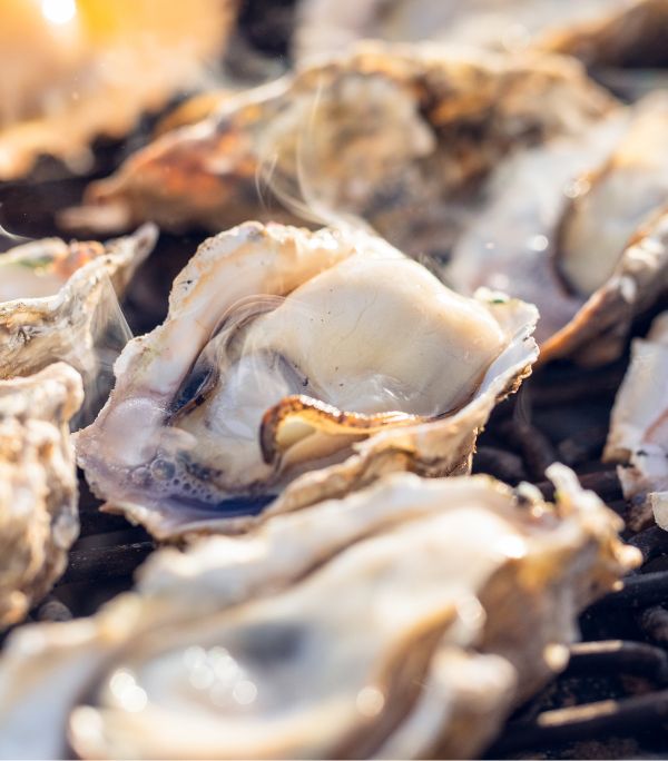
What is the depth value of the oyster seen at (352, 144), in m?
0.260 meters
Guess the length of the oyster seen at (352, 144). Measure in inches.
4.1 inches
